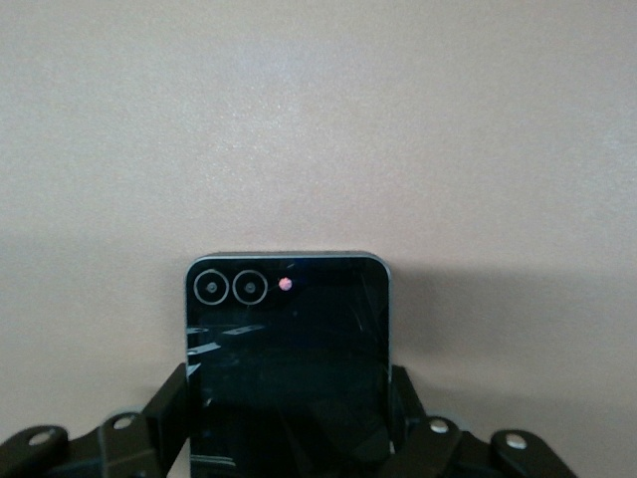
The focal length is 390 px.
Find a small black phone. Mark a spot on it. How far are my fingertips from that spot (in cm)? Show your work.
Where the fingertips would meet: pixel (295, 380), depth ≈ 16.4 cm
Small black phone: pixel (289, 329), depth ≈ 13.5 cm
Ahead = object depth - fingertip depth = 13.5 - 16.4 = -2.9 cm
Right of the fingertips ≈ 0.0 cm
Down from the fingertips ≈ -2.9 cm
Straight-line distance = √(ahead² + right² + down²) = √((-2.9)² + 0.0² + (-2.9)²) = 4.1 cm
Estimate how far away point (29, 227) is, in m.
0.155
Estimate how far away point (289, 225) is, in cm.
15.0
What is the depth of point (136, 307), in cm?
15.4
